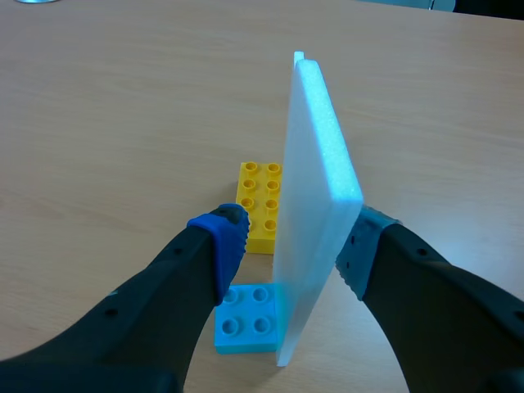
How wide should I open the fingers to get around the small light-blue block located at x=244, y=317 (centimetres)? Leave out the unit. Answer: 3.0
quick check: the yellow brick located at x=259, y=179 or the small light-blue block located at x=244, y=317 closer to cam? Answer: small light-blue block
Distance between the small light-blue block located at x=244, y=317 and the yellow brick located at x=259, y=179 please
Give it in centimetres. Leave out the unit. Answer: 9.1
